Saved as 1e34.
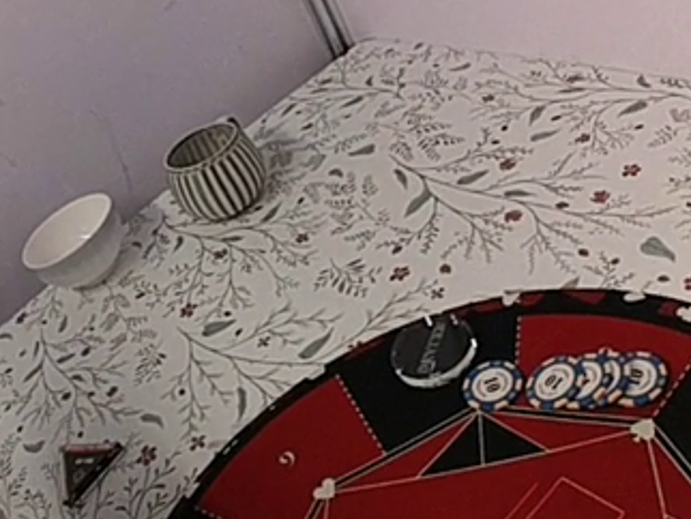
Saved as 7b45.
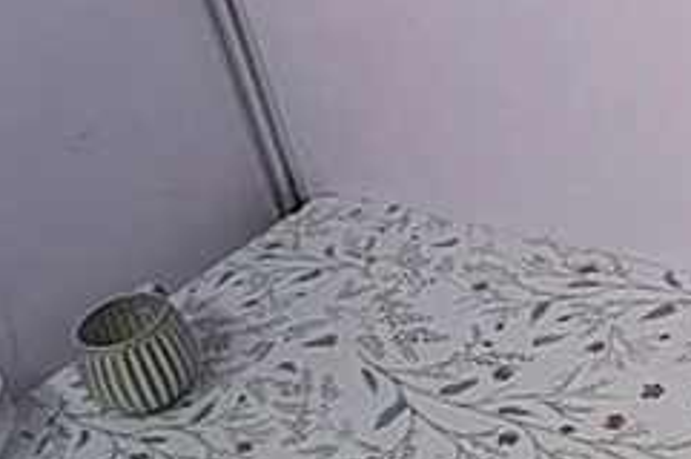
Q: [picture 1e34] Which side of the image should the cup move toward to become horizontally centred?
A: right
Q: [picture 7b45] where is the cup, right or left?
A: left
